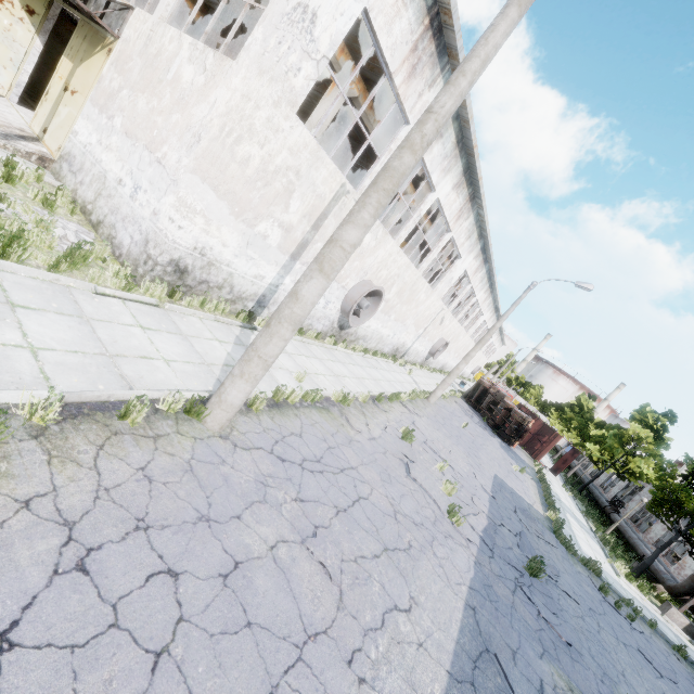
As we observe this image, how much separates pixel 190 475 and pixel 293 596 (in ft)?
6.57

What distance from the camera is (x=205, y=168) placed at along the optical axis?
7676 millimetres

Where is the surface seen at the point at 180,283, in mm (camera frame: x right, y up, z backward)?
(-4261, 1624, -8883)

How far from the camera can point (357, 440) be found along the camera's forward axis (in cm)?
920

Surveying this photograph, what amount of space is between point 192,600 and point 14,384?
322 cm

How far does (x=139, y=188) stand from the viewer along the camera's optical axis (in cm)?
866

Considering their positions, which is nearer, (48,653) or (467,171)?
(48,653)

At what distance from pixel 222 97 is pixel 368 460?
29.7ft

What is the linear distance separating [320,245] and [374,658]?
10.5 meters

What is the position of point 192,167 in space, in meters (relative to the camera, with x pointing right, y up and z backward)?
(-3.51, 4.07, -7.87)

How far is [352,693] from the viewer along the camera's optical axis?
3.70 metres

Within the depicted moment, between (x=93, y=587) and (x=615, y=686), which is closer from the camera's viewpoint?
(x=93, y=587)

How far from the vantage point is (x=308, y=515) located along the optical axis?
5.54m

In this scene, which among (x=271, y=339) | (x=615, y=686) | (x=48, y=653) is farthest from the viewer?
(x=615, y=686)

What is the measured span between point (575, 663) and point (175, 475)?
8851 millimetres

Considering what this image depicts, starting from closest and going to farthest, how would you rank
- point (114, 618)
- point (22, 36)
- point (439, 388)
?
1. point (114, 618)
2. point (22, 36)
3. point (439, 388)

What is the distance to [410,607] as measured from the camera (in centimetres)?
533

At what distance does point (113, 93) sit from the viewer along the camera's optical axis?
382 inches

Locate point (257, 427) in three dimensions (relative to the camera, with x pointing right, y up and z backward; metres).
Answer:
(-1.71, -1.55, -6.64)

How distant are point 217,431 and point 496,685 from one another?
5.72 m

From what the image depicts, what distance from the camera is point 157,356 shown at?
644 centimetres

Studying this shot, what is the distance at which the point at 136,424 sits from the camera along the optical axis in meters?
4.66

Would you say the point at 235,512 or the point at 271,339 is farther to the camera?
the point at 271,339
